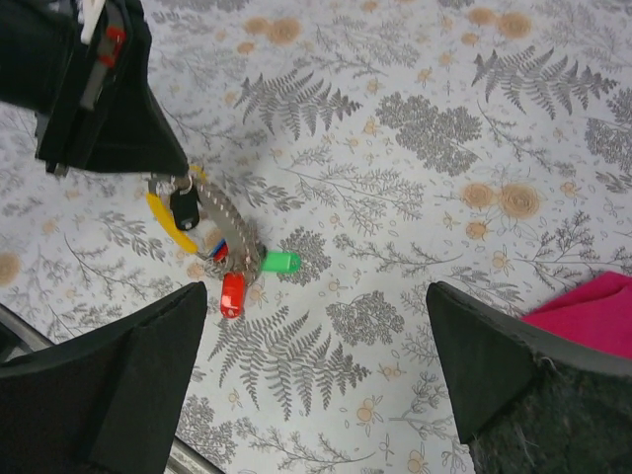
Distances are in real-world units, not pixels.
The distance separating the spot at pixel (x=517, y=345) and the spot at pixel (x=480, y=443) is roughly 1.4 inches.
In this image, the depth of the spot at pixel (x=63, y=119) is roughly 8.0 inches.
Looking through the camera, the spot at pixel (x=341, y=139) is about 17.5 inches away.
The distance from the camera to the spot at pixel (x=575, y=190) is 15.4 inches.
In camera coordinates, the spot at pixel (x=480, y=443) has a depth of 4.1 inches.
